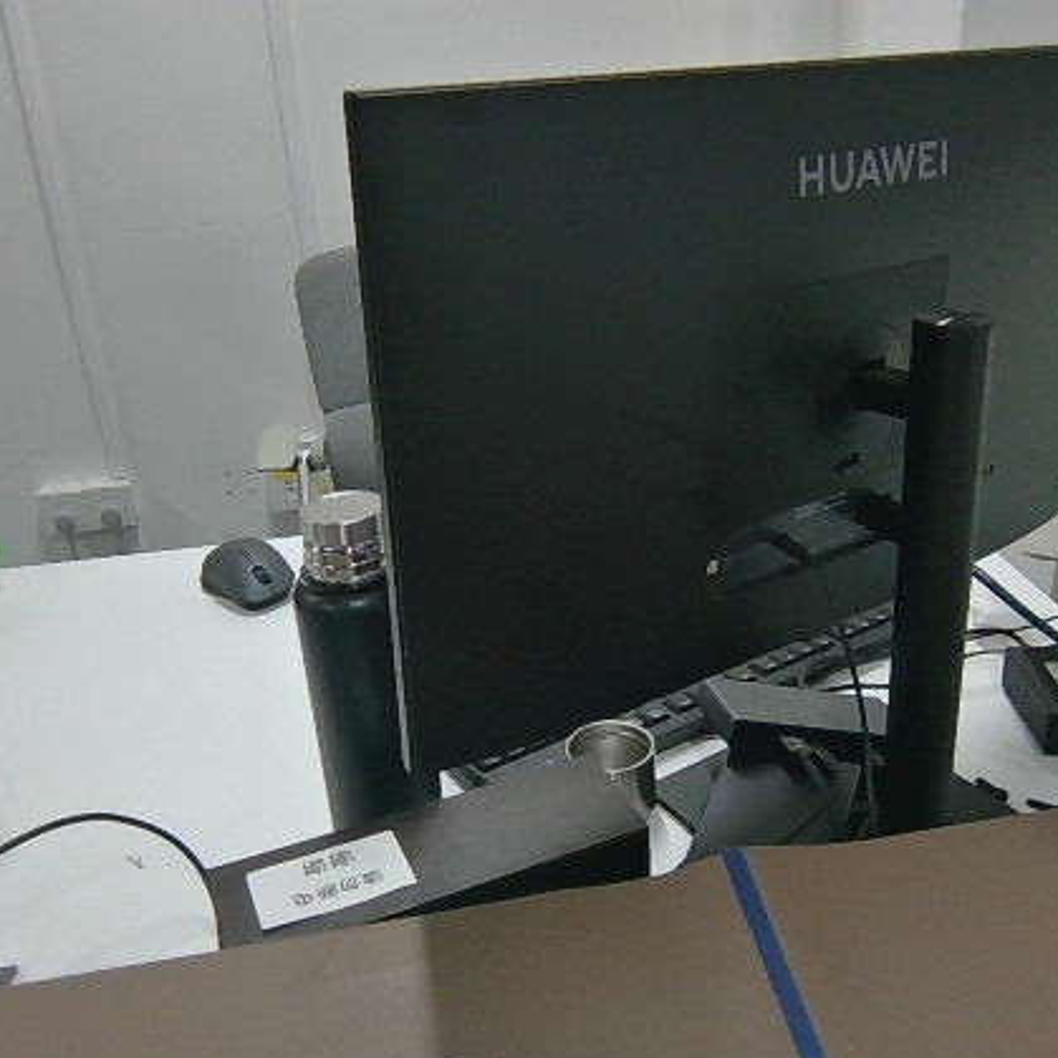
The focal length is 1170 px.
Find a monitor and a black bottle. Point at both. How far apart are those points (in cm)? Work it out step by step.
Monitor: at (635, 279), depth ≈ 51.5 cm
Black bottle: at (342, 604), depth ≈ 64.9 cm
Difference across the image ≈ 21.7 cm
Depth difference = 64.9 − 51.5 = 13.4 cm
Total distance = √(difference across the image² + depth difference²) = √(21.7² + 13.4²) = 25.5 cm
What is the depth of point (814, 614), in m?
0.694
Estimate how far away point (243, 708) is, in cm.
88.7
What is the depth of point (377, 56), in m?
2.084
